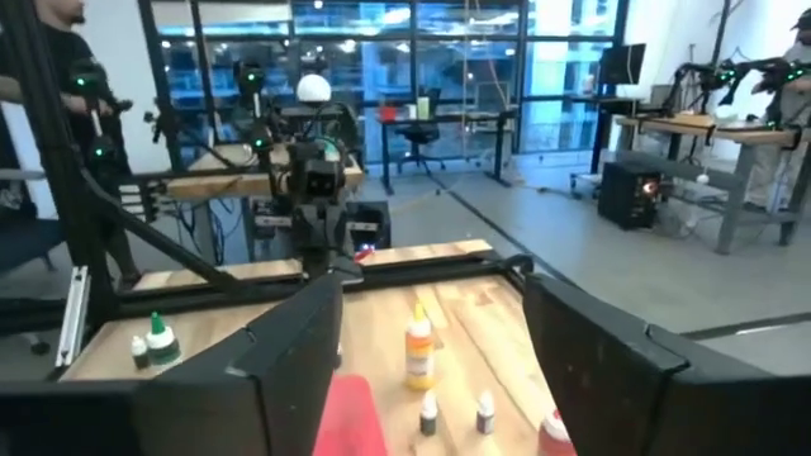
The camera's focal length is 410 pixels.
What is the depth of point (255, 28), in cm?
361.9
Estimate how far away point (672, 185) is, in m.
3.167
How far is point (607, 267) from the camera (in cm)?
256.1
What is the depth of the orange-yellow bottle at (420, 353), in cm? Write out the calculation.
True span ≈ 11.2 cm
Edge pixels: (420, 303), (420, 389)
Apparent span = 389 − 303 = 86 px
Depth = focal length × true span ÷ apparent span = 410 × 11.2 ÷ 86 = 53.4 cm
